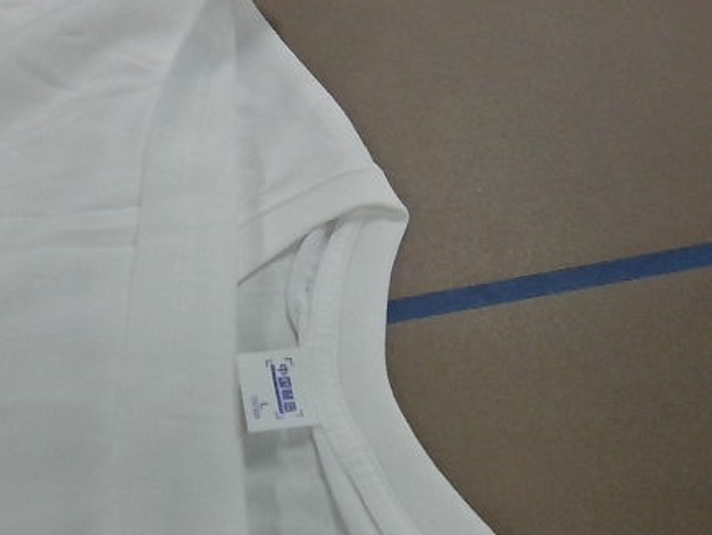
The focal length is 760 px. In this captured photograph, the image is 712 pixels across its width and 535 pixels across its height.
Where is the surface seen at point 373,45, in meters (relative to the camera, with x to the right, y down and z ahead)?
(0.008, -0.108, 0.373)

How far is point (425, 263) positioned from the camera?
0.969 ft

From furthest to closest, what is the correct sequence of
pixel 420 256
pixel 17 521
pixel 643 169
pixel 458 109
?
pixel 458 109, pixel 643 169, pixel 420 256, pixel 17 521

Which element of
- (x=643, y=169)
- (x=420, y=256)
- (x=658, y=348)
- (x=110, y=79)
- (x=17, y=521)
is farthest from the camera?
(x=110, y=79)

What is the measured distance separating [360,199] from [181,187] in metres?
0.076

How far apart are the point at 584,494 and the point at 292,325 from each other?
0.116m

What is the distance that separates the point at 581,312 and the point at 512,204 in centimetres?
5.6

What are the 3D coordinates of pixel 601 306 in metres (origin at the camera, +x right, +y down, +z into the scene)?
(0.091, 0.014, 0.280)

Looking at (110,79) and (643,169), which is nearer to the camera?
(643,169)

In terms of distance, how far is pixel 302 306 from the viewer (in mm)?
281

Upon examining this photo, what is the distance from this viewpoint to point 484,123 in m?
0.338

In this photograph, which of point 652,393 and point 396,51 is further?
point 396,51

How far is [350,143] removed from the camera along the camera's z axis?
13.06 inches

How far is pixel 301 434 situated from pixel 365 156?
13.0 centimetres

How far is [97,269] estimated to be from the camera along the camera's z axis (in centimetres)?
29.8

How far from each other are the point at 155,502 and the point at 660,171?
0.775 ft

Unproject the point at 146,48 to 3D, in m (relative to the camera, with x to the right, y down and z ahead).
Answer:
(-0.103, -0.107, 0.379)

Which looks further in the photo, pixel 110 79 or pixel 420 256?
pixel 110 79

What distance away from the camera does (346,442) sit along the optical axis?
248 millimetres

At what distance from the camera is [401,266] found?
0.967 feet

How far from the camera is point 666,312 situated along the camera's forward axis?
277 millimetres

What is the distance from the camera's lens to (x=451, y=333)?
0.905ft

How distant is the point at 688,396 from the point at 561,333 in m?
0.047
